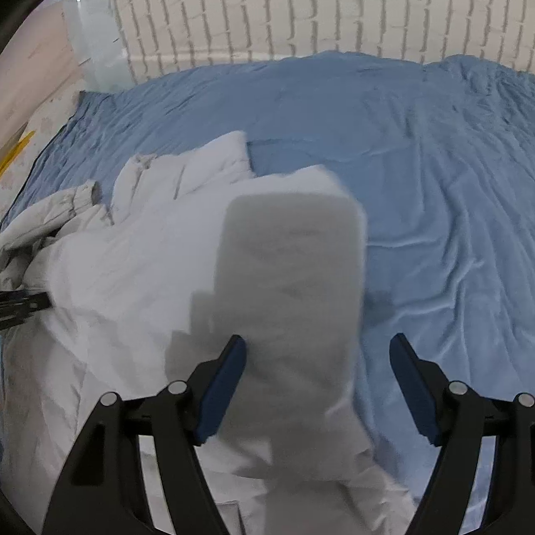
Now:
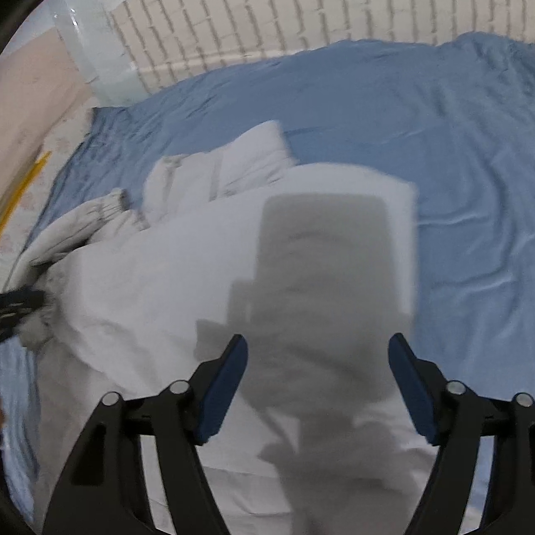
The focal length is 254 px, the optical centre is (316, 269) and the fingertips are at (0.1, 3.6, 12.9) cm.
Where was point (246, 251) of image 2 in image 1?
[208, 258]
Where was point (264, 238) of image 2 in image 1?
[224, 248]
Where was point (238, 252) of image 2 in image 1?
[201, 258]
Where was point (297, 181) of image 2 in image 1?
[256, 191]
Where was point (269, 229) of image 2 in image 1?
[229, 238]
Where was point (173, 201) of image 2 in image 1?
[138, 202]
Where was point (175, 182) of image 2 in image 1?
[141, 183]
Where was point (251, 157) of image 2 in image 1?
[215, 166]
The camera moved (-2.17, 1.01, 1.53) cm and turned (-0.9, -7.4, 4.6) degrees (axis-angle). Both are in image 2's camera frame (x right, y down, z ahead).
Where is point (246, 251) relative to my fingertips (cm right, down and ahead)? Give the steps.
In image 1: (208, 258)
Lens distortion: too large to triangulate
Estimated depth ≈ 18.4 cm
Right of the camera ≈ -5.2 cm
Down from the camera ≈ -1.4 cm
Offset = (right, down, depth) − fingertips = (-5.2, -1.4, 18.4) − (0.1, 3.6, 12.9) = (-5.3, -5.0, 5.5) cm
Is that point where the fingertips would close? no
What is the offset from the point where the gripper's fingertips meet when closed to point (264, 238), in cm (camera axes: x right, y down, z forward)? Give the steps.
In image 1: (224, 248)
Lens distortion: too large to triangulate
Estimated depth ≈ 18.6 cm
Right of the camera = (x − centre x) × depth ÷ focal length = (264 − 316) × 18.6 ÷ 254 = -3.8 cm
Down from the camera = (y − centre y) × depth ÷ focal length = (238 − 269) × 18.6 ÷ 254 = -2.3 cm
Offset = (right, down, depth) − fingertips = (-3.8, -2.3, 18.6) − (0.1, 3.6, 12.9) = (-3.9, -5.9, 5.7) cm
Is that point where the fingertips would close? no
